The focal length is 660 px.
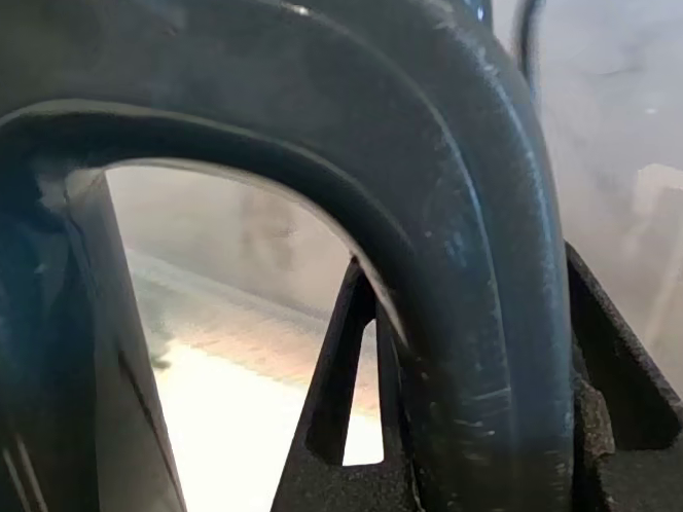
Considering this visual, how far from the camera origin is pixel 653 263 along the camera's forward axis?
11.69 inches

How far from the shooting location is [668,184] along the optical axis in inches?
10.84

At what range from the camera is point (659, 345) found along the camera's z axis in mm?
313

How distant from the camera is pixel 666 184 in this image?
0.28 metres

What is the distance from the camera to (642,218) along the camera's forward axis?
0.29 meters

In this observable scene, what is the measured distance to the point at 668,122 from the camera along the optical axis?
0.26 meters

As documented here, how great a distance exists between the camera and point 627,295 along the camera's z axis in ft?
1.03

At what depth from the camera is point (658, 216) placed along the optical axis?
285mm
